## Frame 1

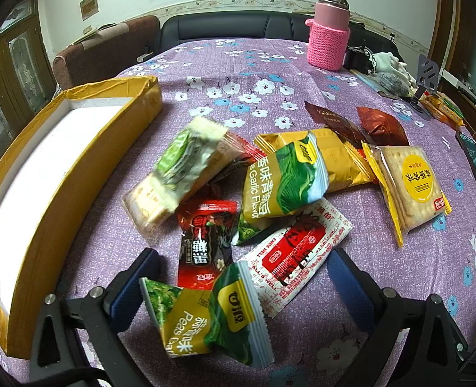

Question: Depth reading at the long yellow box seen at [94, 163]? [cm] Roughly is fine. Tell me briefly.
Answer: That's 12 cm.

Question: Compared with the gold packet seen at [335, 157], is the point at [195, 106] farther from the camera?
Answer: Yes

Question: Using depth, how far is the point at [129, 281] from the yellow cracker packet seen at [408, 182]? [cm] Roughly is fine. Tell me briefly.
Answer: About 19 cm, straight-line.

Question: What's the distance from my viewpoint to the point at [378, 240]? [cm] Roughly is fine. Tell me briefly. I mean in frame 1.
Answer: Close to 11 cm.

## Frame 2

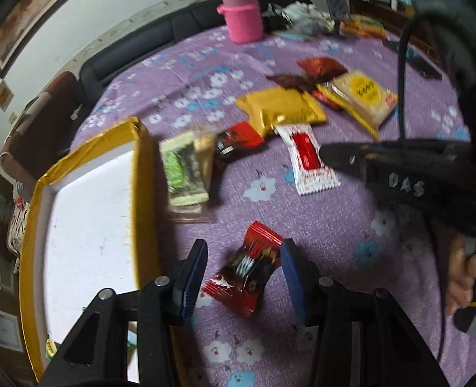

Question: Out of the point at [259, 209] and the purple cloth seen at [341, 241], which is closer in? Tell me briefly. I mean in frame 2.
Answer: The nearer one is the purple cloth seen at [341, 241].

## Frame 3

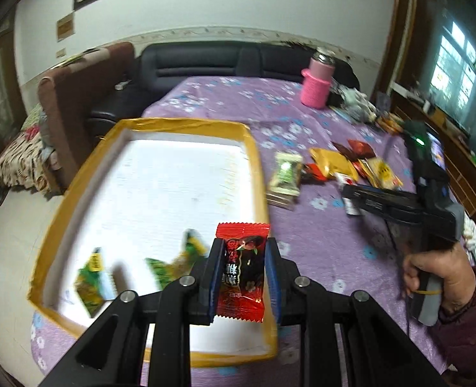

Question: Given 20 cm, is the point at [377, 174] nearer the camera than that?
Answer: No

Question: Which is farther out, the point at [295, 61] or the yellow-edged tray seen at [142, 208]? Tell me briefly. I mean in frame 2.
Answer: That would be the point at [295, 61].

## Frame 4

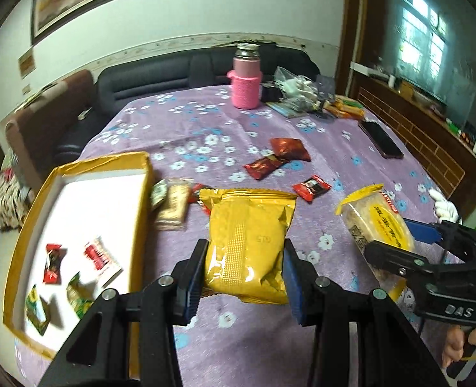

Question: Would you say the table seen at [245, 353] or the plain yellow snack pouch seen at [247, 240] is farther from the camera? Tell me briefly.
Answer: My answer is the table.

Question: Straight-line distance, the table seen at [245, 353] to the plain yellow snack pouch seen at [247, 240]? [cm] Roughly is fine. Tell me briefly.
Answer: About 13 cm.

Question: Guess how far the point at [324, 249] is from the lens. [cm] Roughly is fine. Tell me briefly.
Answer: 22 cm or so.

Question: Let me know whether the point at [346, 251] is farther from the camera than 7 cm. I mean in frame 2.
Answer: Yes

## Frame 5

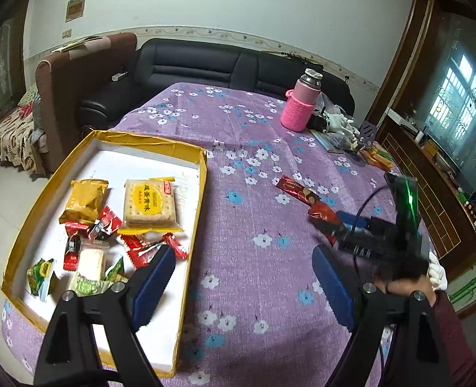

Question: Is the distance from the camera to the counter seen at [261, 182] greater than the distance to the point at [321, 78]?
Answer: No

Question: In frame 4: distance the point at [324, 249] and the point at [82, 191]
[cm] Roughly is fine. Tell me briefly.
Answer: Around 40 cm.

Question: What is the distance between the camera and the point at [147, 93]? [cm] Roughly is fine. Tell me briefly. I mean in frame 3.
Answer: It's roughly 123 cm from the lens.

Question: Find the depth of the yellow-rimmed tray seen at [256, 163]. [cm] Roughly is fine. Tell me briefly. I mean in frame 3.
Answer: Close to 24 cm.

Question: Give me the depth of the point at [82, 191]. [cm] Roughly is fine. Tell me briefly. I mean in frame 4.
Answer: Somewhere near 27 cm.

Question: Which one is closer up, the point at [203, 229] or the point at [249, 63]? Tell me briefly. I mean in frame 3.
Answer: Looks like the point at [203, 229].

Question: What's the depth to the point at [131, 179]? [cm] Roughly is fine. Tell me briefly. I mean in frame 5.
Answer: Approximately 28 cm.

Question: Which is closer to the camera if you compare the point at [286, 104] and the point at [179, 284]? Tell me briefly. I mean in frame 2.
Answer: That's the point at [179, 284].

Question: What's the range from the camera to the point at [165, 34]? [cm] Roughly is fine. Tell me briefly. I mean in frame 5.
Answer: 118 cm.

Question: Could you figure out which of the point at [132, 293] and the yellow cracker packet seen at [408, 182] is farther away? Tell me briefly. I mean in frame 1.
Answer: The yellow cracker packet seen at [408, 182] sits farther back.

